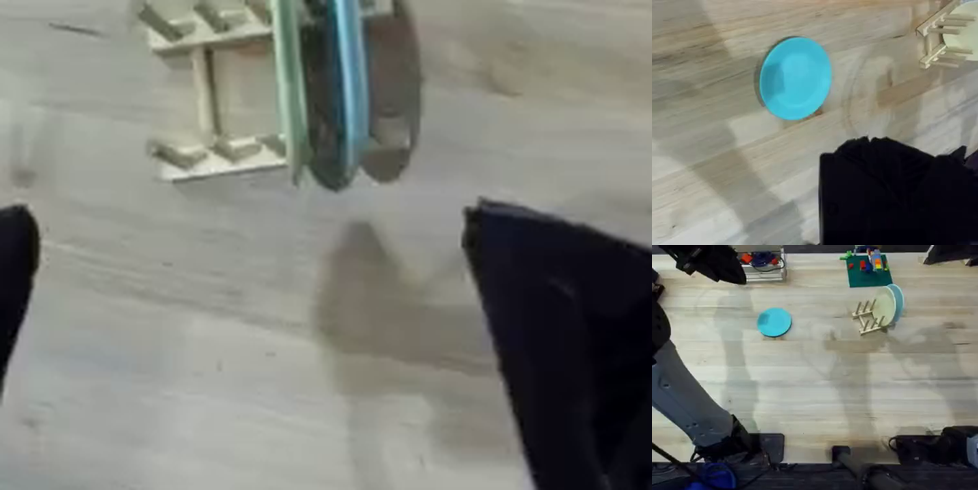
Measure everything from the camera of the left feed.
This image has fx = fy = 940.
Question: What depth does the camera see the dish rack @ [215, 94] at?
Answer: about 484 millimetres

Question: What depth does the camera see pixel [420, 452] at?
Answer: about 470 millimetres

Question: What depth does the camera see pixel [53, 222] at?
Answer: about 495 millimetres

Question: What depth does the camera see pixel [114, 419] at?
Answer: about 489 millimetres

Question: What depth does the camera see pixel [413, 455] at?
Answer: about 470 millimetres

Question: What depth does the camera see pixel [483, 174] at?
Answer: about 468 millimetres

